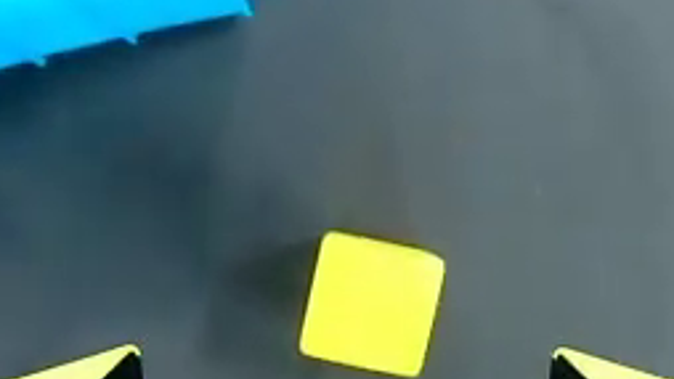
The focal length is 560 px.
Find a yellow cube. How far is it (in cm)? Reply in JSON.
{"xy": [375, 295], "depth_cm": 13.0}
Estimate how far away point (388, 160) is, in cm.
16.5
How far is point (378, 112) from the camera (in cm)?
16.6
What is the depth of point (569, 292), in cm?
15.9
